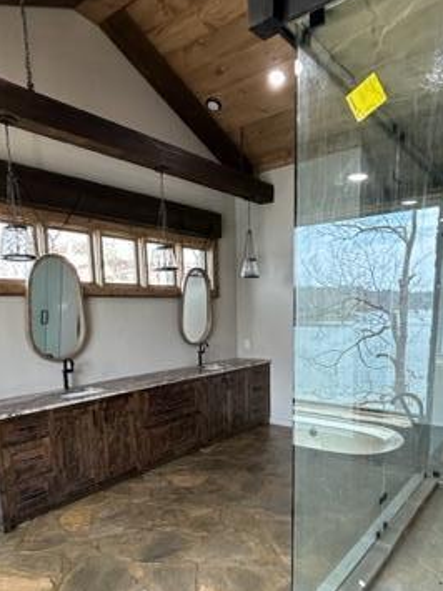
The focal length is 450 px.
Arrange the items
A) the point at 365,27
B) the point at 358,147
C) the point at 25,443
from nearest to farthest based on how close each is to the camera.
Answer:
the point at 365,27
the point at 358,147
the point at 25,443

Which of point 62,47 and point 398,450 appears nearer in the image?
point 398,450

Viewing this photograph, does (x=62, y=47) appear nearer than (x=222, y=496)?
No

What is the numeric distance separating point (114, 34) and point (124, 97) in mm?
461

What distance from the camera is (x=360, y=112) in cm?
229

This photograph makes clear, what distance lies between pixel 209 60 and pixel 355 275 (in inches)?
118

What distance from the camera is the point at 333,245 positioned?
6.85 ft

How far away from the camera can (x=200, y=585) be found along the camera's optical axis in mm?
2132

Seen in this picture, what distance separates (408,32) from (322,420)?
1.70 meters

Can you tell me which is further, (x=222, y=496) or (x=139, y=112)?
(x=139, y=112)

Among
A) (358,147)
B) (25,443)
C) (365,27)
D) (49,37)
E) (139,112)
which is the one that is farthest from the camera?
(139,112)

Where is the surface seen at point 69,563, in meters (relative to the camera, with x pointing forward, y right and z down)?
(2.34, -0.90, 1.57)

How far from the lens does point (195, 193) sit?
17.1ft

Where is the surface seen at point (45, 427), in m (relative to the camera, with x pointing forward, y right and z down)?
(3.02, -1.25, 0.95)

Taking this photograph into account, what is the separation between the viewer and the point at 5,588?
2.12 metres

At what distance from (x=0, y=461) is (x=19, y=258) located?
138 centimetres

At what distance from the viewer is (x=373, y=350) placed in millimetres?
2408

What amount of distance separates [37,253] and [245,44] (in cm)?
242

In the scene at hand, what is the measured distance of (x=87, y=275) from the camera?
3.98 metres

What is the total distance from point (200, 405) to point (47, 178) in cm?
240

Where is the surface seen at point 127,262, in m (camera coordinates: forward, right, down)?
(4.38, -0.90, -0.26)

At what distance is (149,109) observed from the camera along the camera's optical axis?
467 centimetres

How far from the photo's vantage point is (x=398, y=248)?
2796 millimetres
